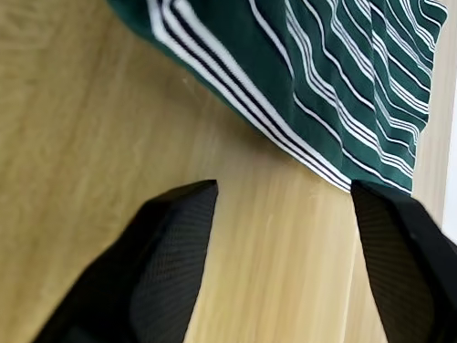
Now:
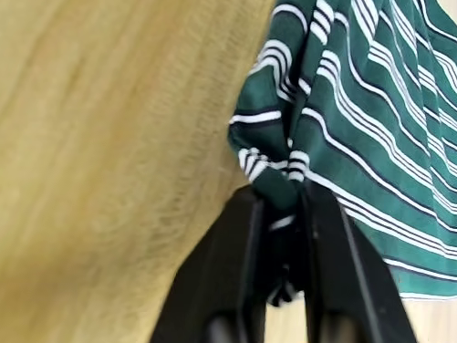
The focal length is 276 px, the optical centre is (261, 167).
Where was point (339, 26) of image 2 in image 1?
out of view
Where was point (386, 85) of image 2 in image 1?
out of view
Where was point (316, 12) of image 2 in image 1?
out of view
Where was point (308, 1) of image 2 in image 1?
out of view
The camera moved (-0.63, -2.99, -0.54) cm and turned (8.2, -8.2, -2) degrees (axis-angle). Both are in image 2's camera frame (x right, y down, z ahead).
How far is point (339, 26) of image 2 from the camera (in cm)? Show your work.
In image 1: out of view, so can't triangulate
Depth ≈ 13.1 cm
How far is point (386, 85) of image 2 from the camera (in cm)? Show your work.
In image 1: out of view, so can't triangulate
Depth ≈ 16.8 cm
